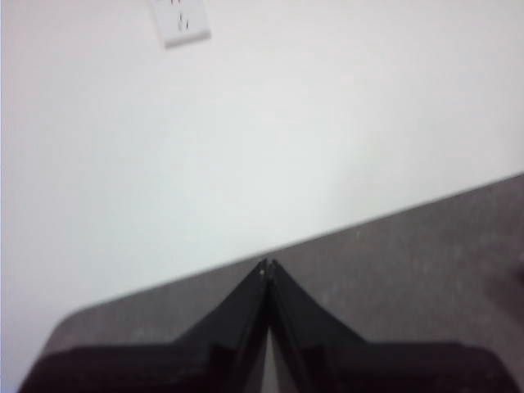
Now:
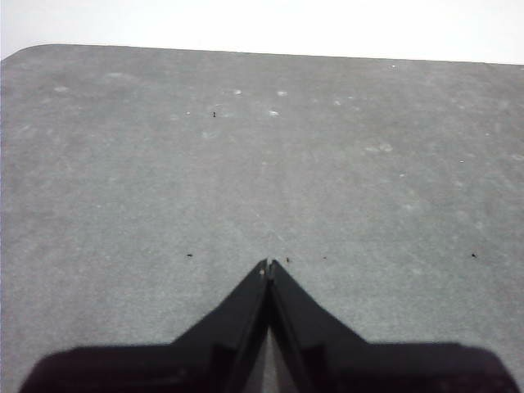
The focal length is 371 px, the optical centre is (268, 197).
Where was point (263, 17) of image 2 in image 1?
[239, 236]
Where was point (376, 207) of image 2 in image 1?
out of view
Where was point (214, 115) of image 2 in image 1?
hidden
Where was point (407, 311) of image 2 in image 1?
out of view
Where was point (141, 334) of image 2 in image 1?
out of view
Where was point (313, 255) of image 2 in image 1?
out of view
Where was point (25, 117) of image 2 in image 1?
out of view
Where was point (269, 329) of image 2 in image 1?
on the gripper
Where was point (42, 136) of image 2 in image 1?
out of view
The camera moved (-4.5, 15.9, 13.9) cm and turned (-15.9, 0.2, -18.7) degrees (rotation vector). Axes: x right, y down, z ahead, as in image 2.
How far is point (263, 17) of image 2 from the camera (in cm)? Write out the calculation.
Match in image 1: (239, 236)
Lens distortion: small
Corrected for the turn = (239, 236) rotated by (15.9, -0.2, 18.7) degrees = (243, 122)
Disparity in y = 122 - 17 = 105 px
Pixels from centre = 122 - 197 = -75 px
Depth = (focal length * move down - pixels from centre * move ahead) / disparity = (371 * 15.9 - (-75) * 13.9) / 105 = (5898.9 - (-1042.5)) / 105 = 6941.4 / 105 = 66.1 cm
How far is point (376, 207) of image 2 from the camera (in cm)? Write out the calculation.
Match in image 1: out of view, so can't triangulate
Depth by eye: about 33.5 cm
